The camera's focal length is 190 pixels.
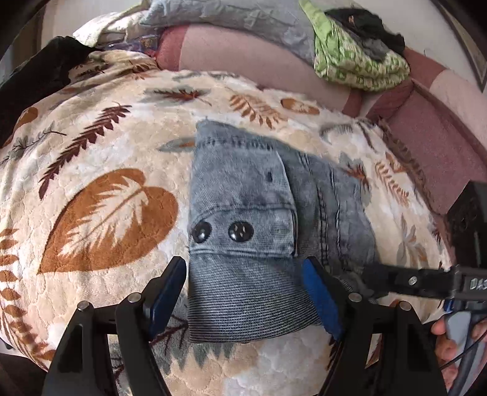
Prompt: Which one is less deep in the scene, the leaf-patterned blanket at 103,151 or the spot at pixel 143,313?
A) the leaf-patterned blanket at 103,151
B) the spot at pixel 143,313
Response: B)

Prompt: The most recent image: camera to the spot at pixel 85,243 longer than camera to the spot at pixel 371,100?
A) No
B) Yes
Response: A)

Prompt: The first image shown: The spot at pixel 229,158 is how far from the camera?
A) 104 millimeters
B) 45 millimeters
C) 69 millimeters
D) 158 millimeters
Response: D)

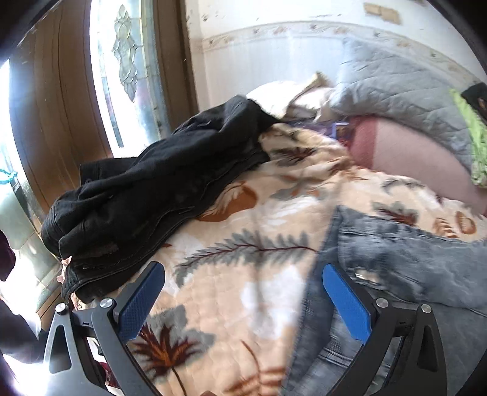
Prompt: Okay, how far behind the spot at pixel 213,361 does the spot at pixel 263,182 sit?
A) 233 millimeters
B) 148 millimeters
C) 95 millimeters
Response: A)

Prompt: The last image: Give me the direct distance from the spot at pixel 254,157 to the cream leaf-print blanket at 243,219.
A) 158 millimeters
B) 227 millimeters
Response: B)

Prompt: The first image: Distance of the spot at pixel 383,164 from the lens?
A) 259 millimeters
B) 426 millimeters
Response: B)

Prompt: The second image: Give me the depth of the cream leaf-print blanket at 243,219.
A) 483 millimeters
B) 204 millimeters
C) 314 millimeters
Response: C)

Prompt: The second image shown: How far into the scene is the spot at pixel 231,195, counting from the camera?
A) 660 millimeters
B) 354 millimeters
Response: B)

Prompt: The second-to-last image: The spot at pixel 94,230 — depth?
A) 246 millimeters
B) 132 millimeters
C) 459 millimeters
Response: B)

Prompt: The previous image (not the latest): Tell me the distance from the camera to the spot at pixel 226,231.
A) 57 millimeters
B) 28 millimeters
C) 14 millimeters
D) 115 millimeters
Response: D)

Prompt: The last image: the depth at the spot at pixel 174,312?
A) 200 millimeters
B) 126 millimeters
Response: A)

